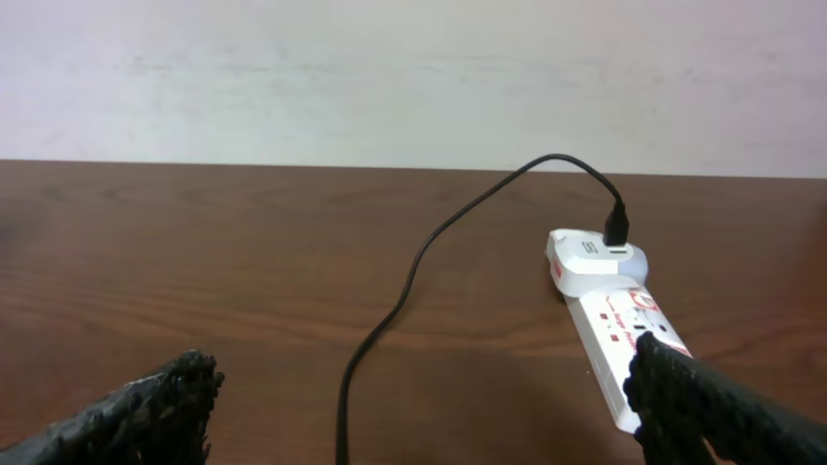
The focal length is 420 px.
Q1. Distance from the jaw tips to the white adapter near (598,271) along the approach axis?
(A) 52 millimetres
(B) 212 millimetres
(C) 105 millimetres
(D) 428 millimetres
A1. B

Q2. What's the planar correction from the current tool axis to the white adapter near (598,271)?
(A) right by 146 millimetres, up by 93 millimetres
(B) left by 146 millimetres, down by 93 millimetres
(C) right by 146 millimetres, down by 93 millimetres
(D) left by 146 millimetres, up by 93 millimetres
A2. C

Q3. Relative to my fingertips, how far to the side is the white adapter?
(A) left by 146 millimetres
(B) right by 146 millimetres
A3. B

